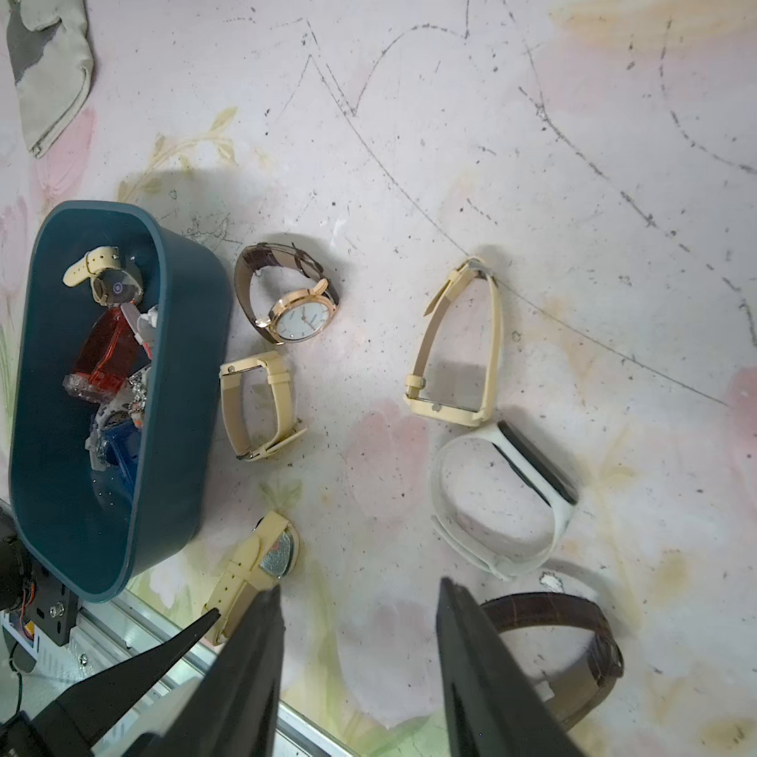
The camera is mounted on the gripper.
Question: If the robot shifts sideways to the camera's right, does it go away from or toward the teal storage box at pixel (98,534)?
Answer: away from

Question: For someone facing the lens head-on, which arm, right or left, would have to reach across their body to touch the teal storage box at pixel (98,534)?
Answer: left

